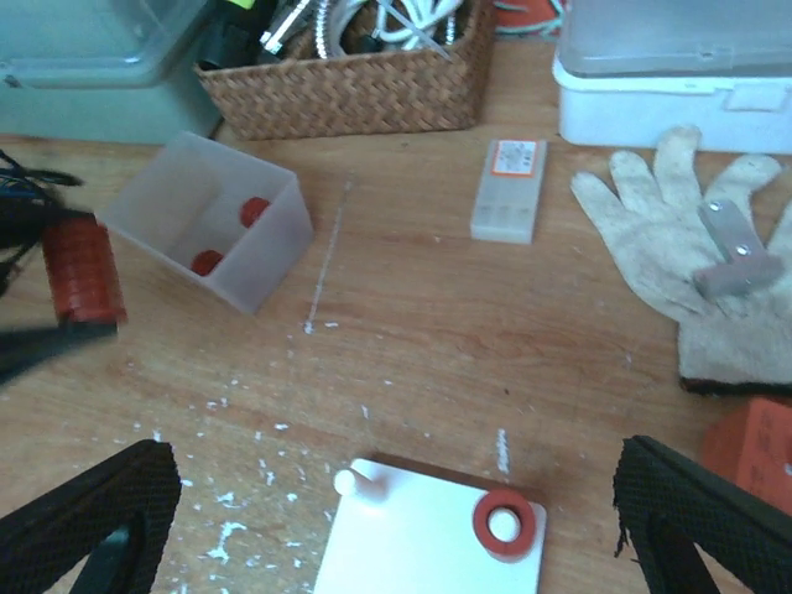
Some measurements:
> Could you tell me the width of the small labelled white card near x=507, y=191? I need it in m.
0.049 meters.
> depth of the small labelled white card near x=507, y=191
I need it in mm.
384 millimeters.
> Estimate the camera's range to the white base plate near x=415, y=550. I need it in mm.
273 millimeters.
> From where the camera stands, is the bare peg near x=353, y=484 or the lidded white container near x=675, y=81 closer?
The bare peg.
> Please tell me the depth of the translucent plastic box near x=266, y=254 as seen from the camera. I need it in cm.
37.8 centimeters.
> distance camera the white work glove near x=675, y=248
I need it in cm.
34.2 centimeters.
